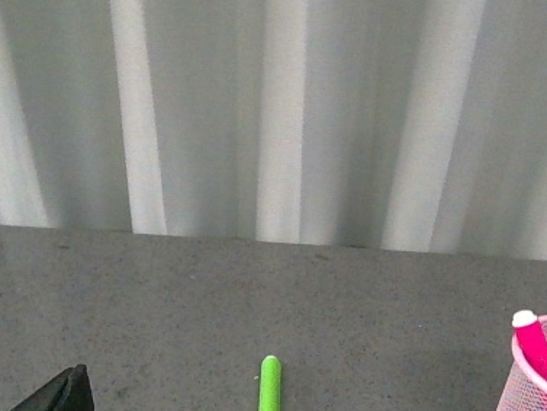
- the surface at column 430, row 324 distance from the surface at column 510, row 342: 7.2 centimetres
- the surface at column 385, row 384 distance from the surface at column 428, row 112: 27.7 centimetres
- the surface at column 214, row 315 distance from the surface at column 440, row 257: 27.6 centimetres
- the surface at column 430, row 324 depth value: 53.8 centimetres
